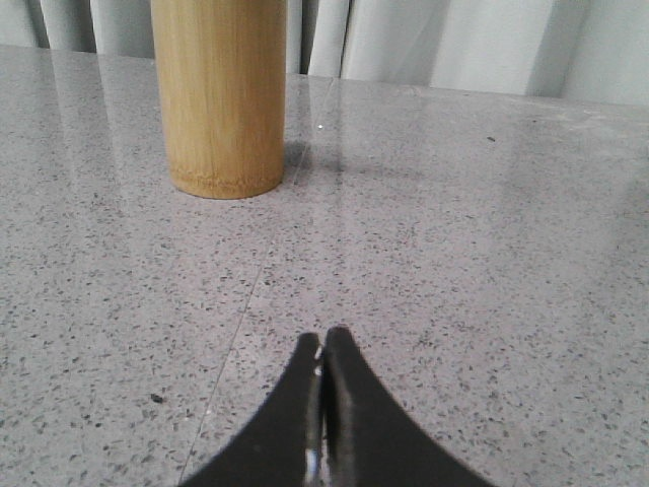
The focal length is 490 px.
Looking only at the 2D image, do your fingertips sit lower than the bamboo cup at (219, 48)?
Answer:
yes
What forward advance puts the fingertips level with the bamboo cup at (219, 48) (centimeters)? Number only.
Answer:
19.7
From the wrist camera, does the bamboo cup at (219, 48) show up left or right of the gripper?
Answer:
left
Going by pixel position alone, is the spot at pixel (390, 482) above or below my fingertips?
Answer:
below
